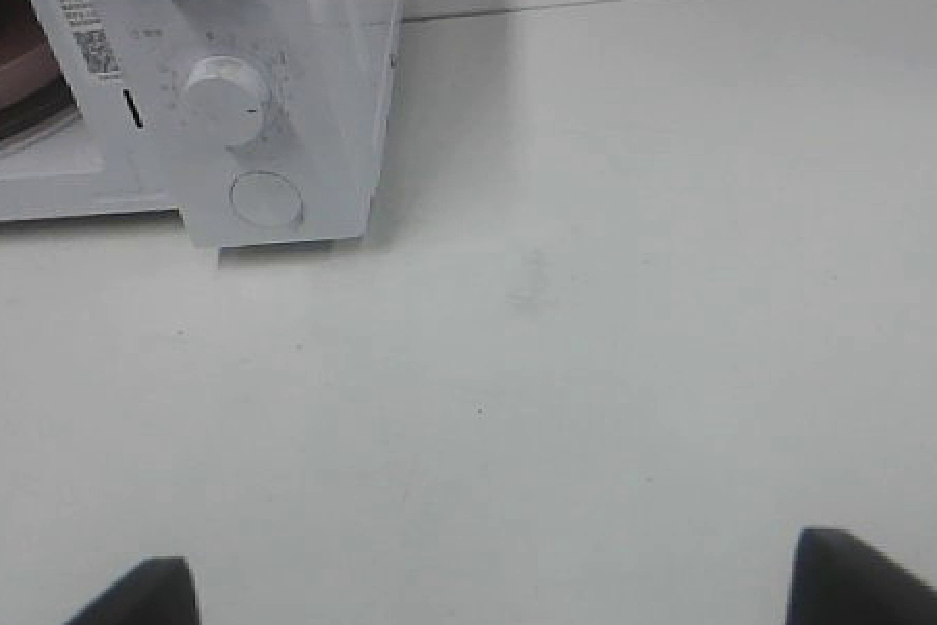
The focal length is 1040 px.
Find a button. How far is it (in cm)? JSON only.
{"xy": [266, 200], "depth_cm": 51.7}
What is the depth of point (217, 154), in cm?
49.8
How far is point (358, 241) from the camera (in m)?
0.554
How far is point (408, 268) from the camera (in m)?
0.536
